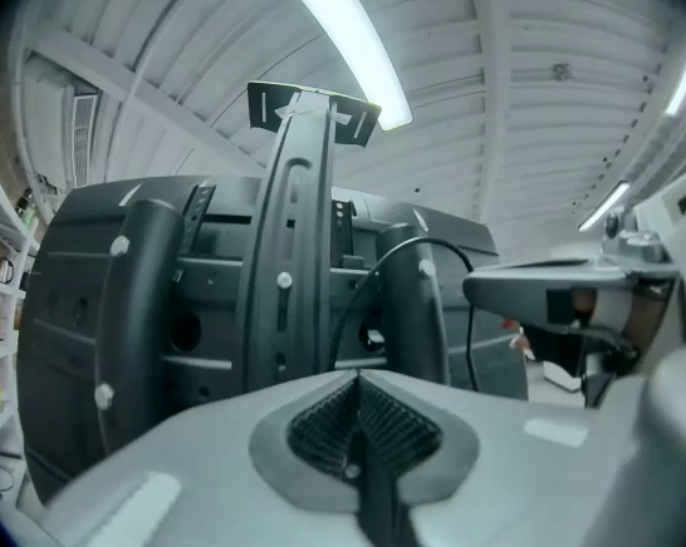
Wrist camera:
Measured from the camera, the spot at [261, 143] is 1374 mm away.
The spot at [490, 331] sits 202 mm from the camera.
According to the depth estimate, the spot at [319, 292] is 157 mm from the camera.
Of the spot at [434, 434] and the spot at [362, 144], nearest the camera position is the spot at [434, 434].
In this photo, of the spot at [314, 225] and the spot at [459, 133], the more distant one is the spot at [459, 133].
